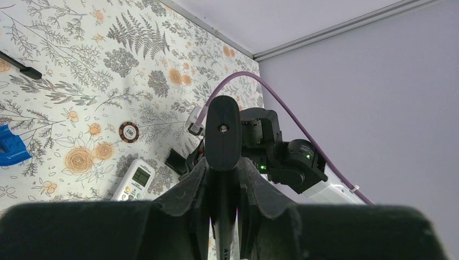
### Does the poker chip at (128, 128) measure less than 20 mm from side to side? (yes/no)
No.

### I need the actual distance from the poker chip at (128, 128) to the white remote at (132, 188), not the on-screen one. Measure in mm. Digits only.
110

